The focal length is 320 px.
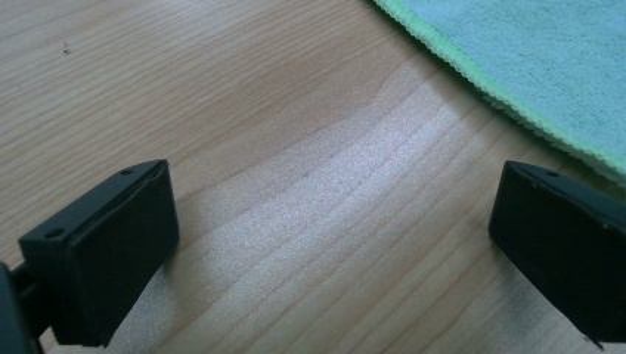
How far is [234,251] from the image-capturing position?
3.72 inches

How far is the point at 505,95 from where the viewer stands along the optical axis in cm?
11.3

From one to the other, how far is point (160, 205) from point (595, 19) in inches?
6.81

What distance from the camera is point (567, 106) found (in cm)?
11.2

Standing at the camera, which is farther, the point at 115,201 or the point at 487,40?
the point at 487,40

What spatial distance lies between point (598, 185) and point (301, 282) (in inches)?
3.98

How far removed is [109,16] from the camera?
0.13m

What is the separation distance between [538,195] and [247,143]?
0.271 ft

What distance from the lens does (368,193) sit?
0.10 metres

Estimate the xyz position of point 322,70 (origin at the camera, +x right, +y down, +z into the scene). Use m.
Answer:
(0.004, -0.040, 0.120)

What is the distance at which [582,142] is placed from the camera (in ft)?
0.35

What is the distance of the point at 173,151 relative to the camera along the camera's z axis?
0.11 metres

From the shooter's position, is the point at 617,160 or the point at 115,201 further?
the point at 617,160

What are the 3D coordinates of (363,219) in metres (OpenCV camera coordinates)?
(0.016, 0.013, 0.099)

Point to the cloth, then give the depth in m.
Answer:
(530, 59), 0.120 m

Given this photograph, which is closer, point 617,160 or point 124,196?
point 124,196

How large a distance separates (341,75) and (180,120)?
0.197ft

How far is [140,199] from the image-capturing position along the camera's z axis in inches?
2.73
